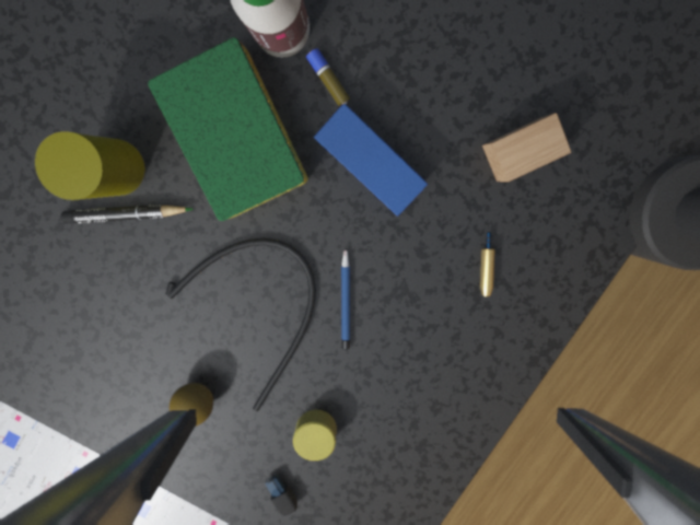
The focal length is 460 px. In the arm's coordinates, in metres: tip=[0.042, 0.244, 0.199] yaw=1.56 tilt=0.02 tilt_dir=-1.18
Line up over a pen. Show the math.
Pen: at (346, 301)
Going straight down, the gripper lands at: (361, 259)
Error right in the picture ~ -0.013 m
Error up in the picture ~ -0.034 m
Picture right, in the arm's axes = (cos(yaw), sin(yaw)) = (cos(1.56), sin(1.56)) = (0.011, 1.000)
Picture up, in the arm's axes = (-sin(yaw), cos(yaw)) = (-1.000, 0.011)
Move = error right * picture right + error up * picture up = -0.013 * (0.011, 1.000) + (-0.034) * (-1.000, 0.011) = (0.034, -0.013) m
New position = tip + move = (0.042, 0.244) + (0.034, -0.013) = (0.076, 0.231) m
Distance to move = sqrt(0.034**2 + (-0.013)**2) = 0.036 m
Lined up to begin with (within 0.02 m)? 0.036 >= 0.02, so no
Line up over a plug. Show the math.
Plug: at (487, 267)
Going straight down, the gripper lands at: (361, 259)
Error right in the picture ~ 0.102 m
Error up in the picture ~ -0.004 m
Picture right, in the arm's axes = (cos(yaw), sin(yaw)) = (cos(1.56), sin(1.56)) = (0.011, 1.000)
Picture up, in the arm's axes = (-sin(yaw), cos(yaw)) = (-1.000, 0.011)
Move = error right * picture right + error up * picture up = 0.102 * (0.011, 1.000) + (-0.004) * (-1.000, 0.011) = (0.005, 0.102) m
New position = tip + move = (0.042, 0.244) + (0.005, 0.102) = (0.047, 0.346) m
Distance to move = sqrt(0.005**2 + 0.102**2) = 0.102 m
Lined up to begin with (within 0.02 m)? 0.102 >= 0.02, so no
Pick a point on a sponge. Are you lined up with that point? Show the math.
Sponge: at (229, 129)
Going straight down, the gripper lands at: (361, 259)
Error right in the picture ~ -0.097 m
Error up in the picture ~ 0.102 m
Picture right, in the arm's axes = (cos(yaw), sin(yaw)) = (cos(1.56), sin(1.56)) = (0.011, 1.000)
Picture up, in the arm's axes = (-sin(yaw), cos(yaw)) = (-1.000, 0.011)
Move = error right * picture right + error up * picture up = -0.097 * (0.011, 1.000) + 0.102 * (-1.000, 0.011) = (-0.103, -0.096) m
New position = tip + move = (0.042, 0.244) + (-0.103, -0.096) = (-0.061, 0.148) m
Distance to move = sqrt((-0.103)**2 + (-0.096)**2) = 0.141 m
Lined up (within 0.02 m)? 0.141 >= 0.02, so no
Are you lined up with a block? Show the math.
Block: at (370, 160)
Going straight down, the gripper lands at: (361, 259)
Error right in the picture ~ 0.005 m
Error up in the picture ~ 0.080 m
Picture right, in the arm's axes = (cos(yaw), sin(yaw)) = (cos(1.56), sin(1.56)) = (0.011, 1.000)
Picture up, in the arm's axes = (-sin(yaw), cos(yaw)) = (-1.000, 0.011)
Move = error right * picture right + error up * picture up = 0.005 * (0.011, 1.000) + 0.080 * (-1.000, 0.011) = (-0.080, 0.006) m
New position = tip + move = (0.042, 0.244) + (-0.080, 0.006) = (-0.038, 0.250) m
Distance to move = sqrt((-0.080)**2 + 0.006**2) = 0.080 m
Lined up (within 0.02 m)? 0.080 >= 0.02, so no
